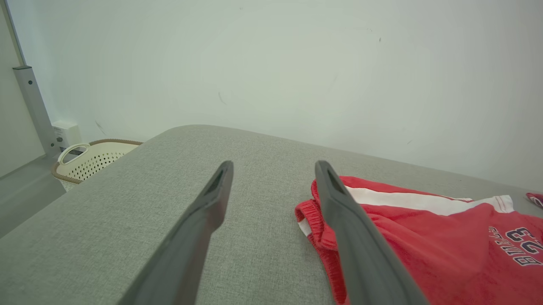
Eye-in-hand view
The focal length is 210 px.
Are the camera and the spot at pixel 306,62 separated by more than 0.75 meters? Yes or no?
No
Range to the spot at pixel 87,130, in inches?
27.4
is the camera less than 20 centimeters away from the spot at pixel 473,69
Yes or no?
No
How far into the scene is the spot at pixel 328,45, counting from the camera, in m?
0.487
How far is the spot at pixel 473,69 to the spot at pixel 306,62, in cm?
39.7
